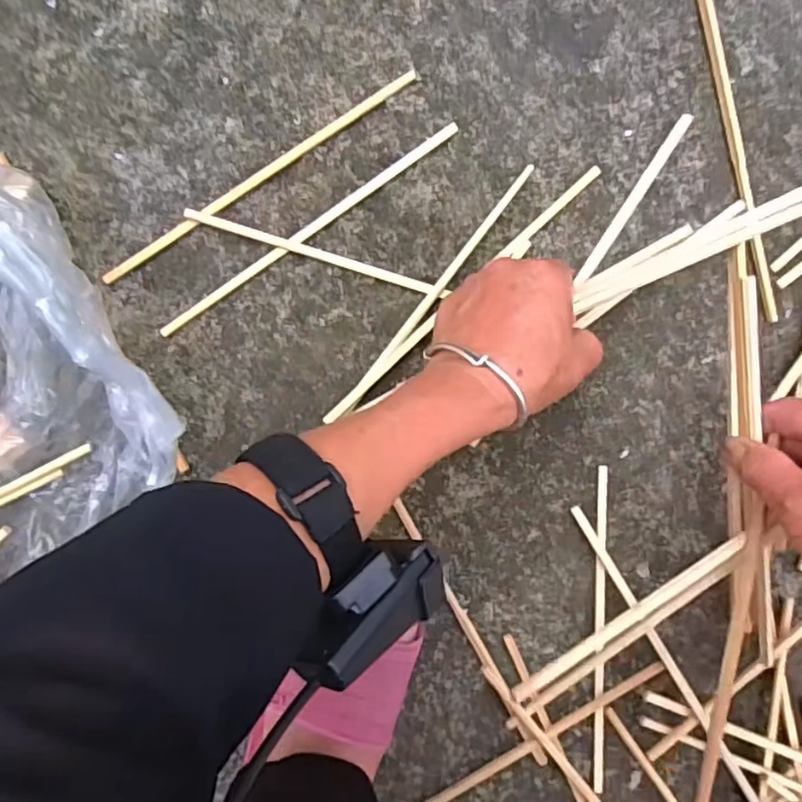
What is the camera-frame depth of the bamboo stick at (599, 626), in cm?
43.9
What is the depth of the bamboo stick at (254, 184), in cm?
40.5
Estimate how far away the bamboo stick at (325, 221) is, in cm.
41.1
